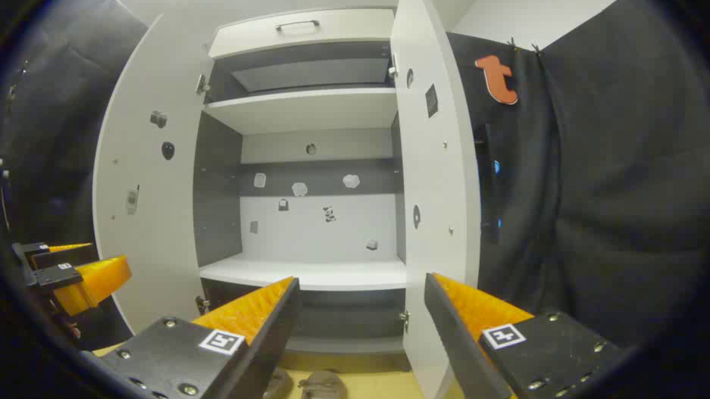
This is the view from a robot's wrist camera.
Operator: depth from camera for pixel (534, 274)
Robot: I'd say 82.7 cm.
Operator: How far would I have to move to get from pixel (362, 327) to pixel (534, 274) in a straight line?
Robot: ~81.7 cm
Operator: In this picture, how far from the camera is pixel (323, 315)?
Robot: 65.5 cm.
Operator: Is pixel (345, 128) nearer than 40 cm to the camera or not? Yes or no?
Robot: no
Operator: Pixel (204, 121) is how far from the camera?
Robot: Approximately 50.1 cm.
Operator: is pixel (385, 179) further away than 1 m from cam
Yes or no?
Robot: no
